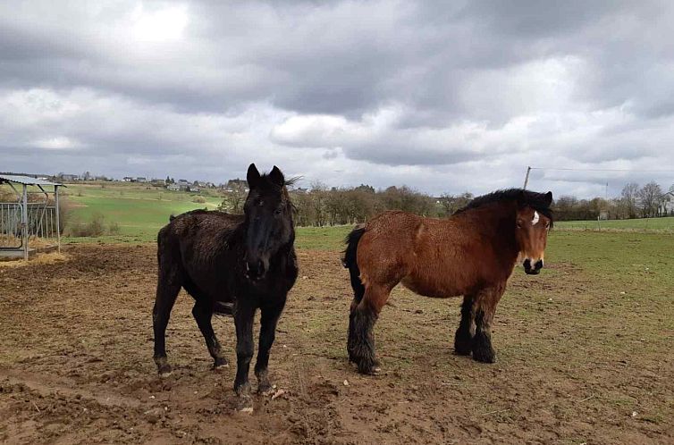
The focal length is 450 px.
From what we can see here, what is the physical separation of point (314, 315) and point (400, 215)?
128 inches

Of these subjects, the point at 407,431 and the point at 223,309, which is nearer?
the point at 407,431

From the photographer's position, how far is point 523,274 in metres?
14.3

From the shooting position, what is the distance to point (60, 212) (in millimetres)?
28250

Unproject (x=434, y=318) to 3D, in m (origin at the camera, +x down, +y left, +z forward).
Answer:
(1.82, -1.85, 8.47)

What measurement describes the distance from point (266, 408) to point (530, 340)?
466 cm

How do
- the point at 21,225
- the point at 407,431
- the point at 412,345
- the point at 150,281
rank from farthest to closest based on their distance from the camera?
1. the point at 21,225
2. the point at 150,281
3. the point at 412,345
4. the point at 407,431

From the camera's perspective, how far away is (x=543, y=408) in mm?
4629

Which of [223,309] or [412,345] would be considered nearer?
[223,309]

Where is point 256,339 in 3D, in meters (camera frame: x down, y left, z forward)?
(1.74, 1.19, 6.68)

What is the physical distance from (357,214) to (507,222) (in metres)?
31.3

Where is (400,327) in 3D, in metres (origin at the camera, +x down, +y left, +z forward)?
(1.82, -1.11, 7.75)

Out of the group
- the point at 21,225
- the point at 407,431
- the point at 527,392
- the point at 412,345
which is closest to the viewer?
the point at 407,431

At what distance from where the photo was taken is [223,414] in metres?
4.27

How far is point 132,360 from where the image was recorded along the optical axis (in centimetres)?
580

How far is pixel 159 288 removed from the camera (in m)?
5.36

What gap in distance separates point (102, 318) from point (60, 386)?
3.24 metres

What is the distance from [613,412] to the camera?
456 centimetres

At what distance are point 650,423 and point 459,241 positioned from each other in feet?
9.03

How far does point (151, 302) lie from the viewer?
9.39 m

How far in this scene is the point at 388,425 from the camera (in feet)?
13.6

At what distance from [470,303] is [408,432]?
8.58ft

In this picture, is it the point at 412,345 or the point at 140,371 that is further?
the point at 412,345
